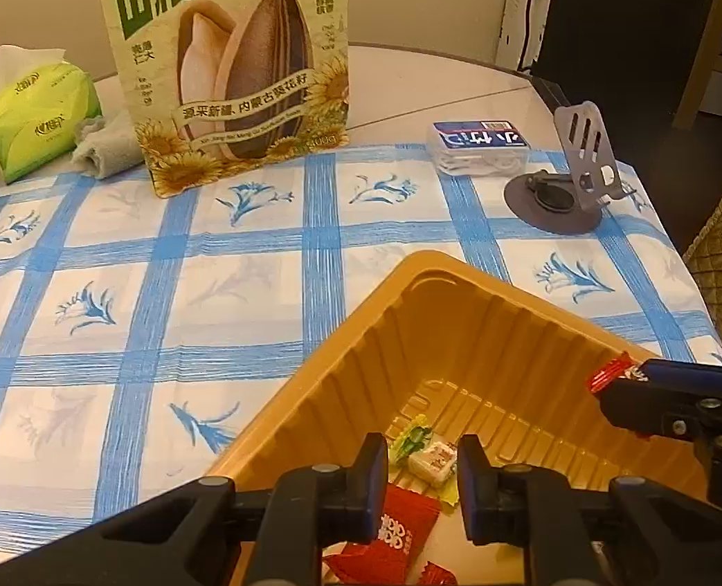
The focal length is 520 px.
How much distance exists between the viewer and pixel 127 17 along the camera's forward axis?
1.008 feet

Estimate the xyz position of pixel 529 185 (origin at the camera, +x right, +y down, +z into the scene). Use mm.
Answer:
(146, -96, 434)

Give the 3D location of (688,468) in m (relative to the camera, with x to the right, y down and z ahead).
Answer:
(0.173, 0.094, 0.224)

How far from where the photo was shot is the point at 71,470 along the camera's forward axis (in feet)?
0.84

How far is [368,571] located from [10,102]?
1.863 feet

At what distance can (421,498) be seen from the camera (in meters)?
0.24

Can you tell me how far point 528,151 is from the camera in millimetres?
438

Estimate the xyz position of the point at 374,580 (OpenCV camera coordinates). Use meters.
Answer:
(0.003, 0.121, 0.194)

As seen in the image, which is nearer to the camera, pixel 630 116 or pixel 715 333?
pixel 715 333

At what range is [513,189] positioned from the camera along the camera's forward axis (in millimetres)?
435

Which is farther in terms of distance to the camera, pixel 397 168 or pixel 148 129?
pixel 397 168

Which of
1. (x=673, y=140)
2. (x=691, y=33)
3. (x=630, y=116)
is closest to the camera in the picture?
(x=691, y=33)

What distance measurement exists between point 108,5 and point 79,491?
12.41 inches

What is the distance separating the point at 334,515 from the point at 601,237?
375 mm

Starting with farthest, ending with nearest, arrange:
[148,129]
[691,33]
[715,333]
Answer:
[691,33] > [148,129] > [715,333]

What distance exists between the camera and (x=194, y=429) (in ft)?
0.91

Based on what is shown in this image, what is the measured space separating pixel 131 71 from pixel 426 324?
0.935ft

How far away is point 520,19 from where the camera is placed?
831 mm

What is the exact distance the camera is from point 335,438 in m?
0.24

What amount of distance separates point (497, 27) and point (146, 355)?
102.3cm

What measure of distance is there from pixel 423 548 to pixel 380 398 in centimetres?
8.1

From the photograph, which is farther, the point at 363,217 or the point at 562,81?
the point at 562,81

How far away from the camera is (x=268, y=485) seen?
0.672 feet
